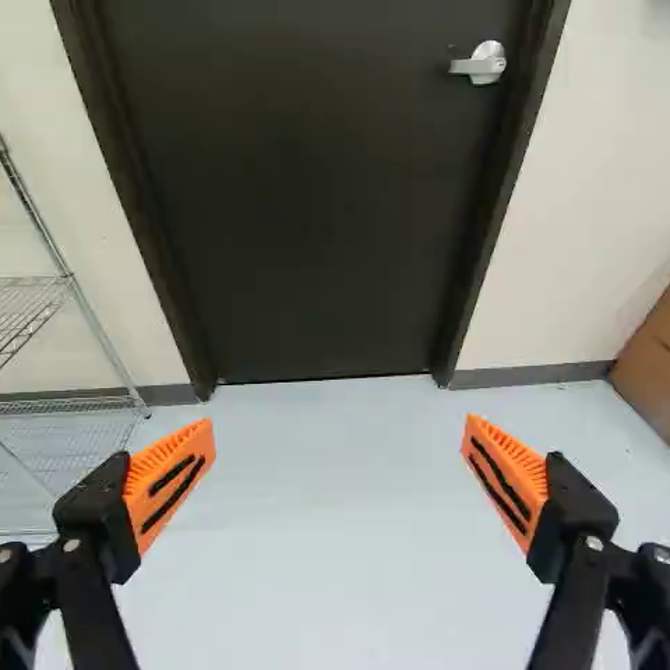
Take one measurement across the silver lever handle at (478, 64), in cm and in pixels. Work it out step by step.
True size ≈ 7.6 cm
Edge pixels: (472, 53), (490, 83)
Size in the image = √((490 - 472)² + (83 - 53)²) = 35 px
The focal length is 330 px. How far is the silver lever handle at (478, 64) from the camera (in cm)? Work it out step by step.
Depth = focal length × true size / size in the image = 330 × 7.6 / 35 = 71.7 cm
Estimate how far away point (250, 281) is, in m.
1.031
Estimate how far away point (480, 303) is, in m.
1.093
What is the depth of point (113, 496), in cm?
11.3
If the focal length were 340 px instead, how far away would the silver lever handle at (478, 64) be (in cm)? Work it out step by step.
Depth = focal length × true size / size in the image = 340 × 7.6 / 35 = 73.8 cm
